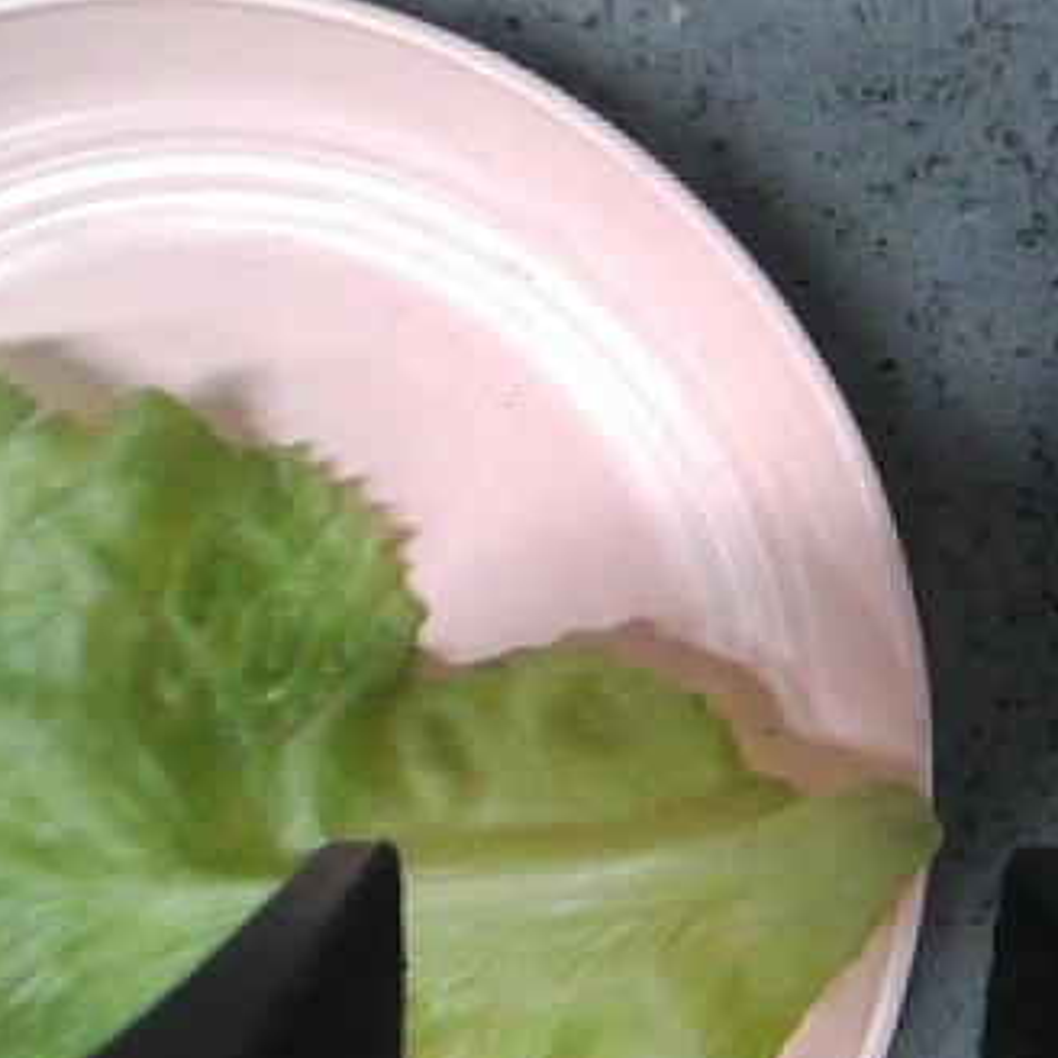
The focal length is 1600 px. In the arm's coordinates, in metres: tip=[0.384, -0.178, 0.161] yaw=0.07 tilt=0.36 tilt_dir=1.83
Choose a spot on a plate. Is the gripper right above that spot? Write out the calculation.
Plate: pixel (317, 201)
Spot straight below the gripper: (736, 811)
Offset right in the image ≈ -0.059 m
Offset up in the image ≈ 0.077 m
Image right, in the arm's axes = (cos(yaw), sin(yaw)) = (cos(0.07), sin(0.07)) = (0.998, 0.070)
Image up, in the arm's axes = (-sin(yaw), cos(yaw)) = (-0.070, 0.998)
Move = offset right × image right + offset up × image up = -0.059 × (0.998, 0.070) + 0.077 × (-0.070, 0.998) = (-0.064, 0.073) m
New position = tip + move = (0.384, -0.178) + (-0.064, 0.073) = (0.320, -0.105) m
Distance to move = √((-0.064)² + 0.073²) = 0.097 m
Lined up (within 0.02 m)? 0.097 ≥ 0.02, so no
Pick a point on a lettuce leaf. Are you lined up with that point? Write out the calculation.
Lettuce leaf: pixel (33, 714)
Spot straight below the gripper: (736, 811)
Offset right in the image ≈ -0.090 m
Offset up in the image ≈ 0.008 m
Image right, in the arm's axes = (cos(yaw), sin(yaw)) = (cos(0.07), sin(0.07)) = (0.998, 0.070)
Image up, in the arm's axes = (-sin(yaw), cos(yaw)) = (-0.070, 0.998)
Move = offset right × image right + offset up × image up = -0.090 × (0.998, 0.070) + 0.008 × (-0.070, 0.998) = (-0.090, 0.002) m
New position = tip + move = (0.384, -0.178) + (-0.090, 0.002) = (0.294, -0.176) m
Distance to move = √((-0.090)² + 0.002²) = 0.090 m
Lined up (within 0.02 m)? 0.090 ≥ 0.02, so no
